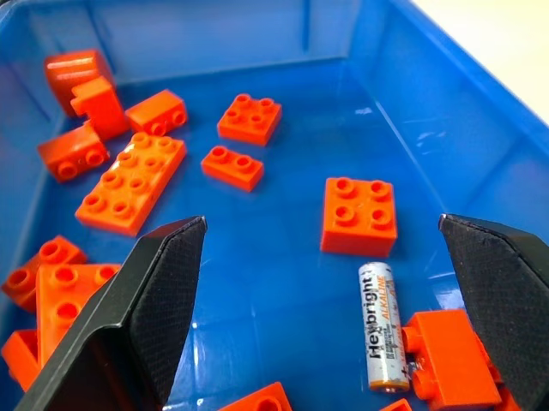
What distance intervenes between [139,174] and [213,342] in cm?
10.1

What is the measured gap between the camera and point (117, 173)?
0.598 feet

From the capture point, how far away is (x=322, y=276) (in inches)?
6.24

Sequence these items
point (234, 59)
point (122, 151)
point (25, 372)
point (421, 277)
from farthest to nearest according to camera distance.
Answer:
point (234, 59)
point (122, 151)
point (421, 277)
point (25, 372)

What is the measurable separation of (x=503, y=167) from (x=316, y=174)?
0.092m

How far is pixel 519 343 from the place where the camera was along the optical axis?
0.230ft

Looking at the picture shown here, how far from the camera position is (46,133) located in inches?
8.35

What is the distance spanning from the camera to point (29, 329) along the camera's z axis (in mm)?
143

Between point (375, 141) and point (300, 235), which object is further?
point (375, 141)

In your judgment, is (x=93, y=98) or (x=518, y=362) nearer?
(x=518, y=362)

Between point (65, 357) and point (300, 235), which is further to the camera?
point (300, 235)

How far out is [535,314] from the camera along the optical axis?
6.6 centimetres

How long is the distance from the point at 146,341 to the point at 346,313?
0.340ft

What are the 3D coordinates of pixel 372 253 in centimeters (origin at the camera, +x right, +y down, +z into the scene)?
(4.8, 2.3, 16.2)

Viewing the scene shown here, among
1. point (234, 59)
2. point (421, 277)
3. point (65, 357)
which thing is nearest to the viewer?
point (65, 357)

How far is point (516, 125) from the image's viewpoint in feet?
0.435

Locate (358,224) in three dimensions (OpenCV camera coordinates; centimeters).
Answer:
(4.0, 0.9, 15.6)

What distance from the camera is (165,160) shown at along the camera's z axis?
19.5 cm

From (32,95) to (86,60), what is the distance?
1.56 inches

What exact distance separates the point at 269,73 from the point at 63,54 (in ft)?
0.481

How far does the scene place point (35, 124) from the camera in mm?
205

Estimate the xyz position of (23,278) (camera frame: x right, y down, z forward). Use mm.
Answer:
(-112, 33, 151)

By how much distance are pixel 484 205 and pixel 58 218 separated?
21.3cm
